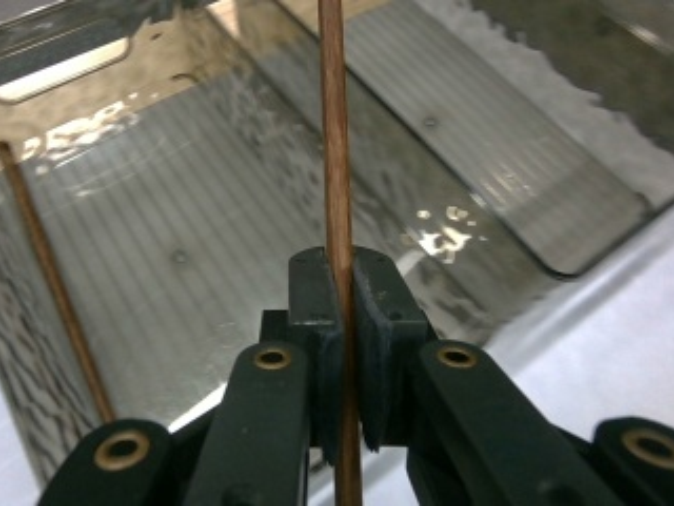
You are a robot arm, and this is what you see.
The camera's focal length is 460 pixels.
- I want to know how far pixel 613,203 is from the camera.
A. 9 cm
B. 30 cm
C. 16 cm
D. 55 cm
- B
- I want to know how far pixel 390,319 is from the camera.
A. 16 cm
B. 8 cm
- B
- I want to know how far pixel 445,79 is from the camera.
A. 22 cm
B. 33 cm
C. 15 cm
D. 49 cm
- B
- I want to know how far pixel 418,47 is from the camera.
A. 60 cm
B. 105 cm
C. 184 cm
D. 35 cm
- D
